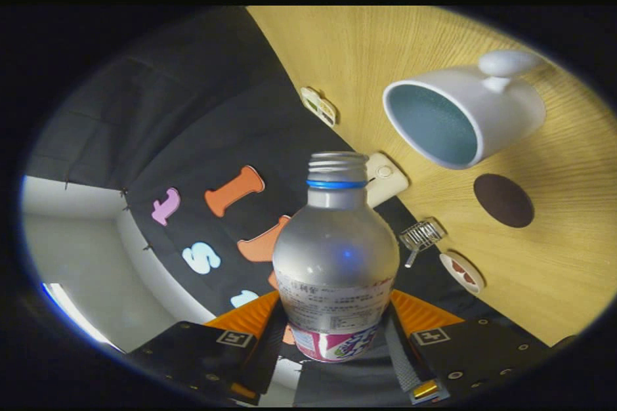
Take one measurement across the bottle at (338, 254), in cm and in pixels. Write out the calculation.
Real span ≈ 6.1 cm
Edge pixels: (275, 275), (394, 236)
Apparent span = √((394 − 275)² + (275 − 236)²) = 125 px
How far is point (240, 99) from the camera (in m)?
0.759
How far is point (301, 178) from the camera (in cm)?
81.9
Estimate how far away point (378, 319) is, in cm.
10.8
